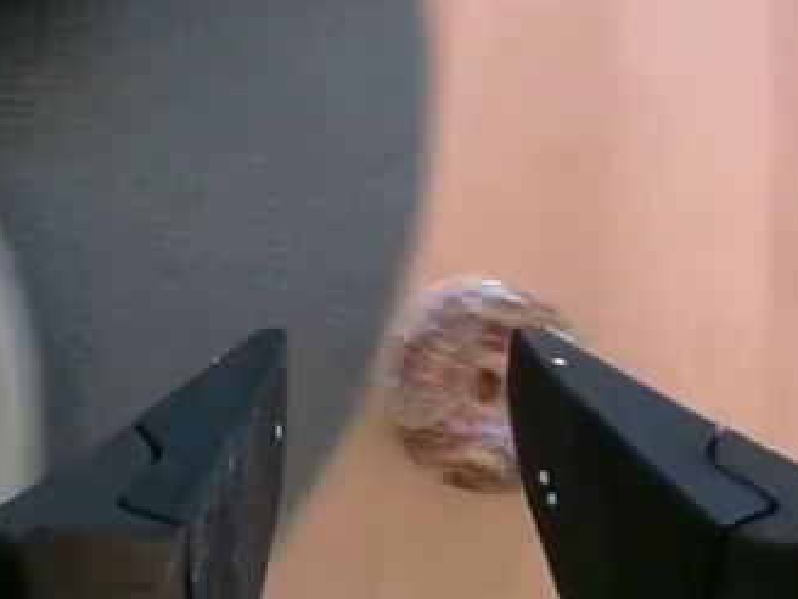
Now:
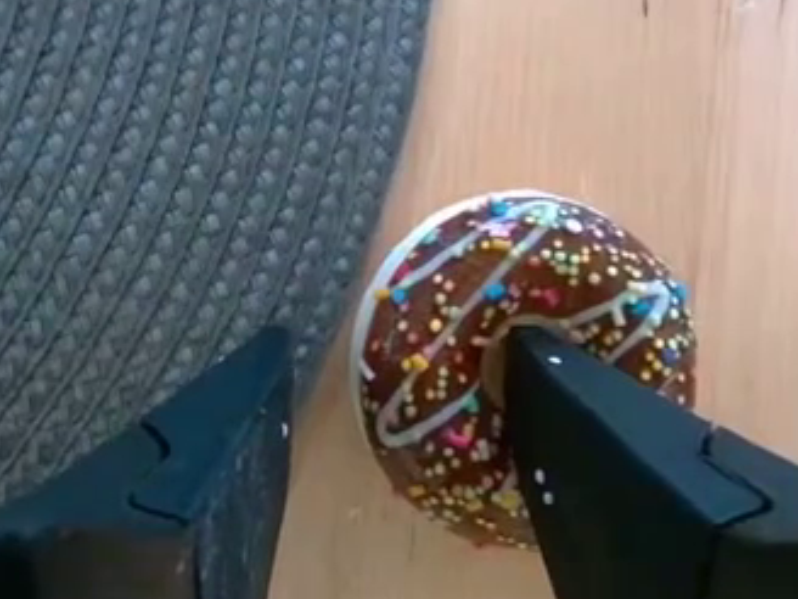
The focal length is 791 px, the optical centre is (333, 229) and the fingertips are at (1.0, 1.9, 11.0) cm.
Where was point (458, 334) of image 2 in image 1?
[449, 362]
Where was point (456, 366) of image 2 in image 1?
[447, 382]
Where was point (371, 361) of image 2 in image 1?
[397, 379]
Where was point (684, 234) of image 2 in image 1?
[589, 308]
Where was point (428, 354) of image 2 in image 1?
[433, 373]
